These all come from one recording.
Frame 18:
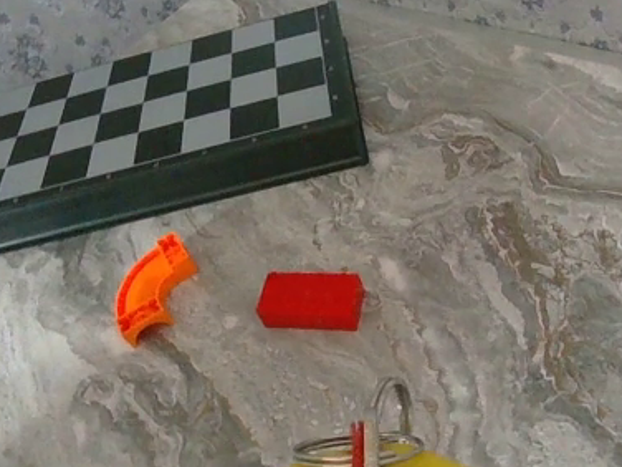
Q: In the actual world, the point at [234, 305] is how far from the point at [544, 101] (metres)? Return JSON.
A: {"answer_m": 0.284}
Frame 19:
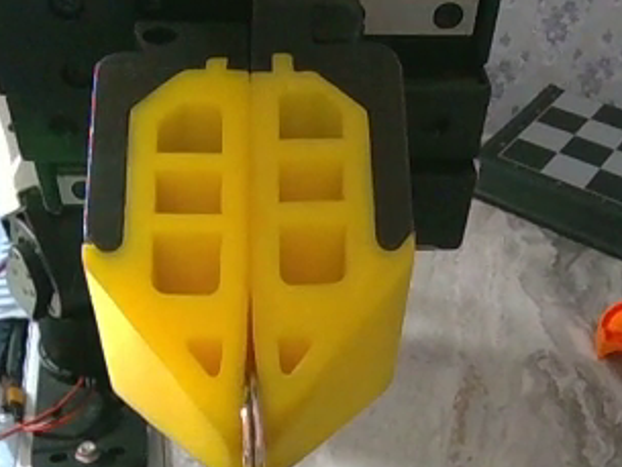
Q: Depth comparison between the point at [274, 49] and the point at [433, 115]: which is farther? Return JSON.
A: {"answer": "point at [433, 115]"}
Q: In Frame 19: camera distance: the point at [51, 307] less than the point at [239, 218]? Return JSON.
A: {"answer": false}
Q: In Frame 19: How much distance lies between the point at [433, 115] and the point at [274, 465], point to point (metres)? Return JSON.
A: {"answer_m": 0.087}
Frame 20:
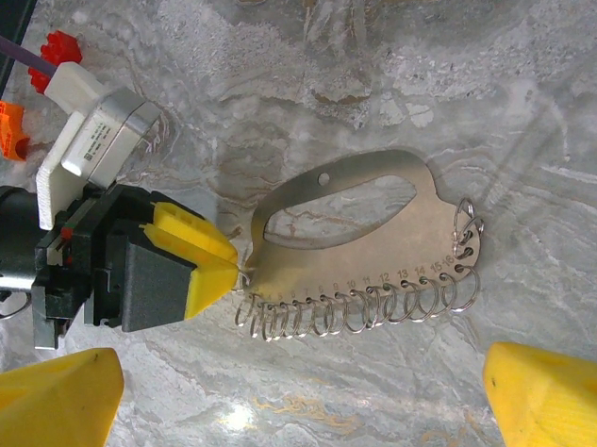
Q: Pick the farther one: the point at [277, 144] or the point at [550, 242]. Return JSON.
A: {"answer": "point at [277, 144]"}
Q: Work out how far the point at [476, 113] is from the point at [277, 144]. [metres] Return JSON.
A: {"answer_m": 0.121}
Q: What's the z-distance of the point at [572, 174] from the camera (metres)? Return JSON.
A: {"answer_m": 0.161}
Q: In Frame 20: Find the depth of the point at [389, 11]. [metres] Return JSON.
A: {"answer_m": 0.209}
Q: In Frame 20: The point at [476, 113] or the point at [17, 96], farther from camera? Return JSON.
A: {"answer": "point at [17, 96]"}
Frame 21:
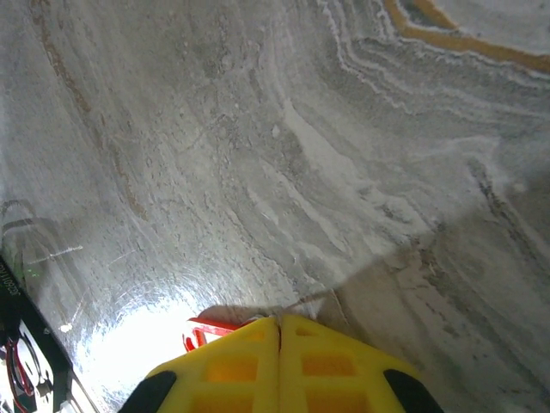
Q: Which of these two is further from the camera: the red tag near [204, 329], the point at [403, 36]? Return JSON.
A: {"answer": "red tag near [204, 329]"}
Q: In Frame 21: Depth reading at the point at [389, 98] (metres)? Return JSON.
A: {"answer_m": 0.067}
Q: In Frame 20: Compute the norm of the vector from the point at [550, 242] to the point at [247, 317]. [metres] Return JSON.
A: {"answer_m": 0.182}
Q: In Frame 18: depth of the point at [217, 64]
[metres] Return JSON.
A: {"answer_m": 0.575}
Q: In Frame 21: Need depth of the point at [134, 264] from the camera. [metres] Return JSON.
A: {"answer_m": 0.147}
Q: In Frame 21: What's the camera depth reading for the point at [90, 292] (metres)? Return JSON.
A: {"answer_m": 0.185}
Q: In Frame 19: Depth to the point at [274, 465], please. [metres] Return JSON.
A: {"answer_m": 0.116}
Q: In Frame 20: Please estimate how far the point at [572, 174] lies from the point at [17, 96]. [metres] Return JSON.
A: {"answer_m": 0.584}
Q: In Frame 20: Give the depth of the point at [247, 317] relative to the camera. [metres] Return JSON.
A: {"answer_m": 0.253}
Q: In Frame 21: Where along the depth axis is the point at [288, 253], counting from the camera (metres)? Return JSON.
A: {"answer_m": 0.092}
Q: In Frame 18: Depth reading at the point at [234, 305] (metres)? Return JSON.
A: {"answer_m": 0.449}
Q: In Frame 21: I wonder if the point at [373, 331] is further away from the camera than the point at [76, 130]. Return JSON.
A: {"answer": false}
